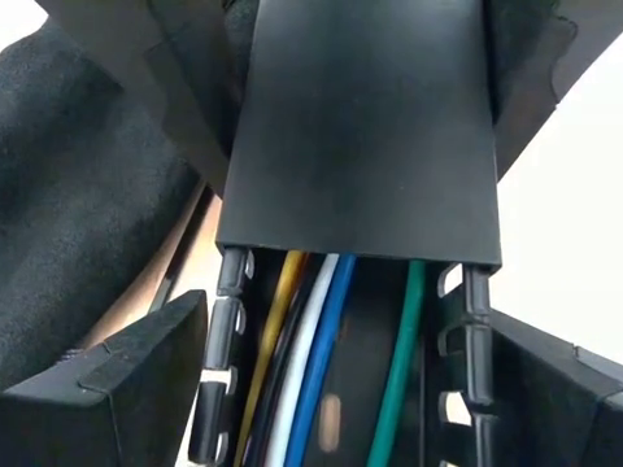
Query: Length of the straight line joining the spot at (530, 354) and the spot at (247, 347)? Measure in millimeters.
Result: 55 mm
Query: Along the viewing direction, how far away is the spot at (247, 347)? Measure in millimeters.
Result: 92 mm
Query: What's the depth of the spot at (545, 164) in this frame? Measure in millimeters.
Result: 140 mm
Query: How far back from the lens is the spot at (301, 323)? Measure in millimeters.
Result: 95 mm
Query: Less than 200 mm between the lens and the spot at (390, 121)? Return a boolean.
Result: true
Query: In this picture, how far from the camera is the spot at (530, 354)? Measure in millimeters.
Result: 74 mm
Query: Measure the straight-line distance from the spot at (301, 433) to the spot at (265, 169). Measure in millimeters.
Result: 57 mm
